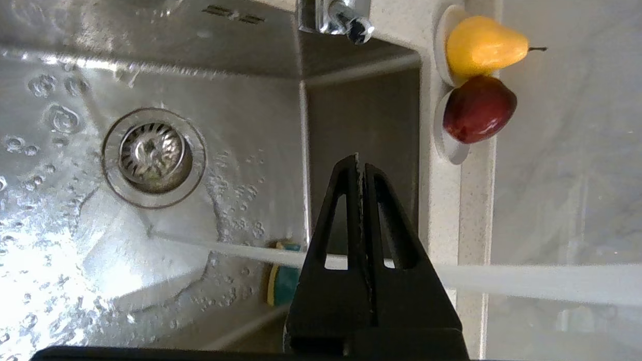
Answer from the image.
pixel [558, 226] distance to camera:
46.6 centimeters
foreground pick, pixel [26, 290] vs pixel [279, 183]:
pixel [26, 290]
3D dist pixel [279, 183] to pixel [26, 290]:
32.8 centimeters
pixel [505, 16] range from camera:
48.9 centimeters
